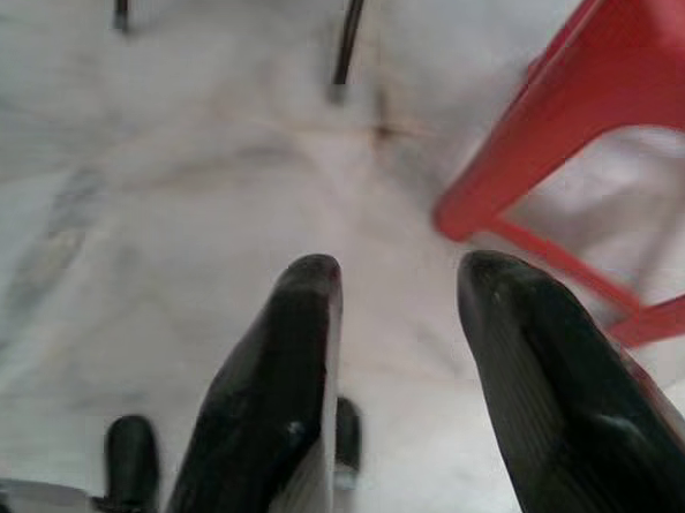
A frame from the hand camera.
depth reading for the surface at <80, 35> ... 832 millimeters
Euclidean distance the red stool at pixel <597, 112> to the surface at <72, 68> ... 863 millimeters
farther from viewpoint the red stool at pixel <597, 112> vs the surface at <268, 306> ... The red stool at pixel <597, 112>
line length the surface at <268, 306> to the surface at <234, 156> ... 754 millimeters
